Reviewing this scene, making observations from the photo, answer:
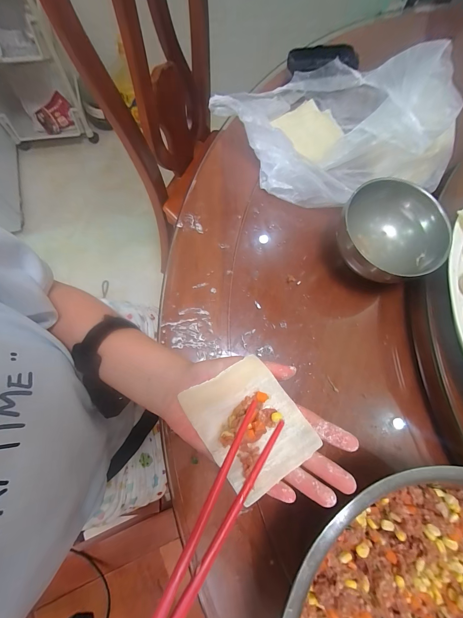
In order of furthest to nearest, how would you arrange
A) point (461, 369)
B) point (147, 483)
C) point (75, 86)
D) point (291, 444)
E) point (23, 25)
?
point (75, 86), point (23, 25), point (147, 483), point (461, 369), point (291, 444)

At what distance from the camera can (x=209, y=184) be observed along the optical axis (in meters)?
0.359

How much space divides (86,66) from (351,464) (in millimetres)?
623

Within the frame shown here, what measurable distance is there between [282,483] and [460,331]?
0.259 m

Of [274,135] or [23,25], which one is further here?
[23,25]

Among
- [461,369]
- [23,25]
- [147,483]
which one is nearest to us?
[461,369]

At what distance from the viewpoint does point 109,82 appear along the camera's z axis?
0.415 metres

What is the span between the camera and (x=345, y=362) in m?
0.304

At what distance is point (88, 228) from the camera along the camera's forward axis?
1.002 metres

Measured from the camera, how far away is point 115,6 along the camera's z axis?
0.417m

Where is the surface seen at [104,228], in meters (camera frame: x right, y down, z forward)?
(-0.507, -0.312, 1.030)

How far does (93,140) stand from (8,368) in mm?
1178

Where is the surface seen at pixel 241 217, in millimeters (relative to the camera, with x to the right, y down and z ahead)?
(12, -117, 348)

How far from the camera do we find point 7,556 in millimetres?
145

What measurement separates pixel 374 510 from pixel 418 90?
1.443ft

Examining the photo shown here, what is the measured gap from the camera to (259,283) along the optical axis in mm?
325

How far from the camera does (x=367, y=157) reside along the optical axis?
339 mm

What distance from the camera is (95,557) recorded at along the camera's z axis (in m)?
0.432

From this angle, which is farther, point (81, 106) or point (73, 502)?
point (81, 106)

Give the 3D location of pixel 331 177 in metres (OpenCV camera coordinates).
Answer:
(0.129, -0.166, 0.350)

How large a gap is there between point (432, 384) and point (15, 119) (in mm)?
1299

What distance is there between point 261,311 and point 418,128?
0.843 feet

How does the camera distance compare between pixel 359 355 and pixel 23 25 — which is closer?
pixel 359 355
